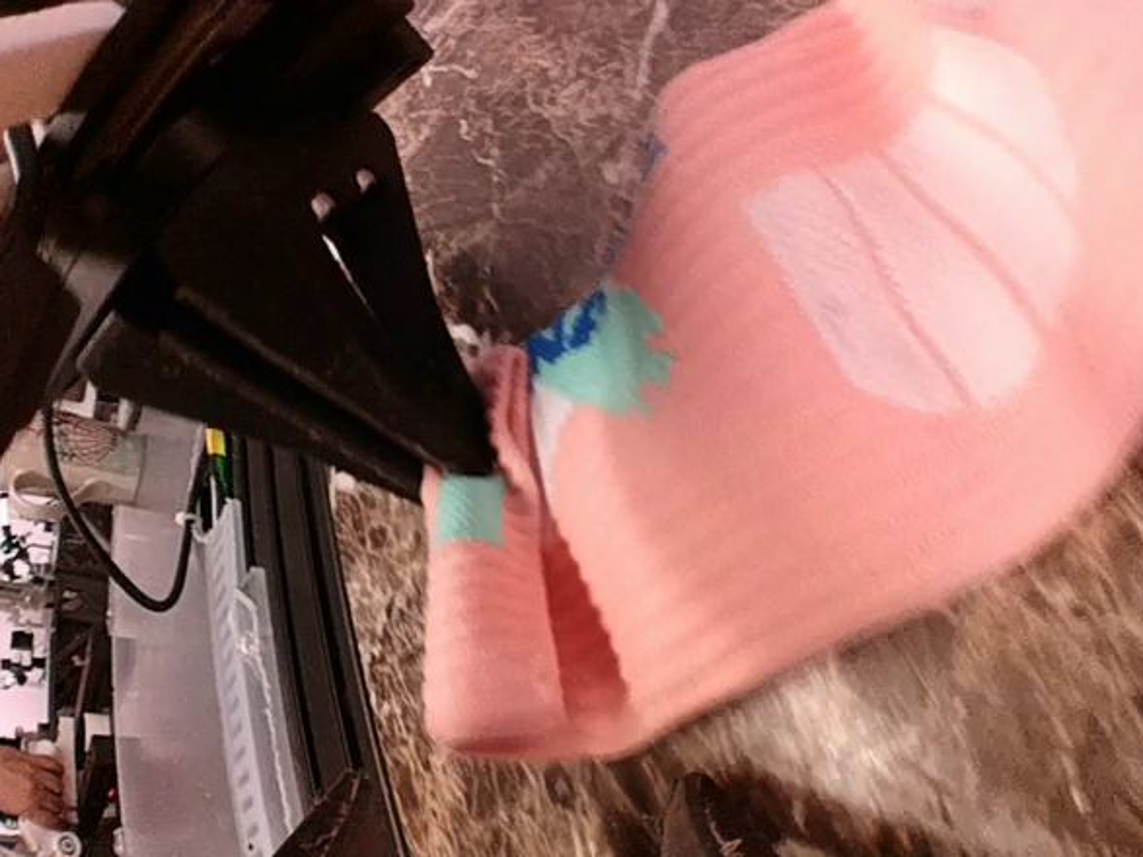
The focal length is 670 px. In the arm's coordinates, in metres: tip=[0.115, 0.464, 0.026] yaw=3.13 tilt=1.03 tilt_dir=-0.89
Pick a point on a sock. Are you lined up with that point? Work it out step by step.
Sock: pixel (867, 355)
Spot straight below the gripper: (618, 787)
Offset right in the image ~ 0.054 m
Offset up in the image ~ 0.060 m
Image right, in the arm's axes = (cos(yaw), sin(yaw)) = (cos(3.13), sin(3.13)) = (-1.000, 0.012)
Image up, in the arm's axes = (-sin(yaw), cos(yaw)) = (-0.012, -1.000)
Move = offset right * image right + offset up * image up = 0.054 * (-1.000, 0.012) + 0.060 * (-0.012, -1.000) = (-0.055, -0.059) m
New position = tip + move = (0.115, 0.464) + (-0.055, -0.059) = (0.060, 0.405) m
Distance to move = sqrt((-0.055)**2 + (-0.059)**2) = 0.081 m
Lined up (within 0.02 m)? 0.081 >= 0.02, so no
